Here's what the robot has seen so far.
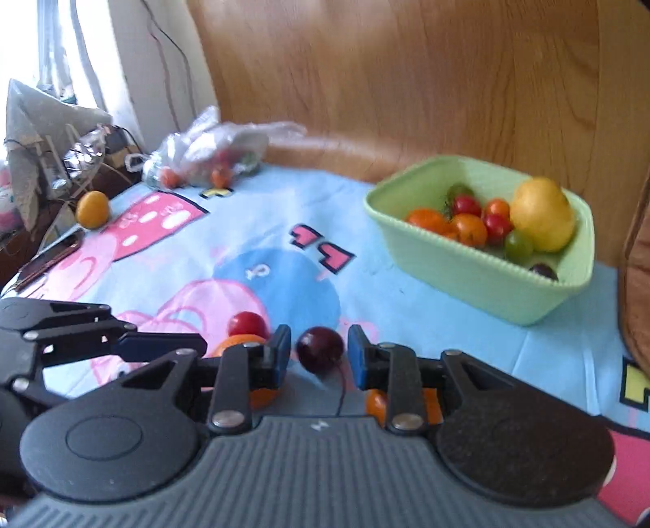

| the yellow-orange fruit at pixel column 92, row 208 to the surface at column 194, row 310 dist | 33.8 cm |
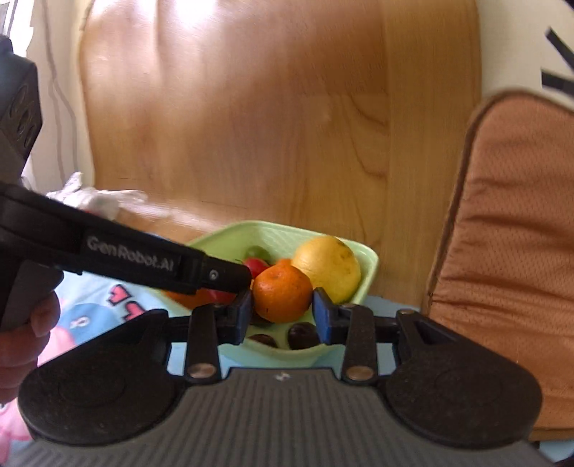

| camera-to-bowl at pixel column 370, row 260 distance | 24.3 cm |
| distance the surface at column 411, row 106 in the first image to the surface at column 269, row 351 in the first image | 32.2 cm |
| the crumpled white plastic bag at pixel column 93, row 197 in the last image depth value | 37.7 cm |
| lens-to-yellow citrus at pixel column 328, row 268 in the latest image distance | 22.5 cm |
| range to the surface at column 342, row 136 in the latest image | 25.2 cm |
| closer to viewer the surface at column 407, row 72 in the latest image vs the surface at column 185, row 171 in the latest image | the surface at column 407, row 72 in the latest image |
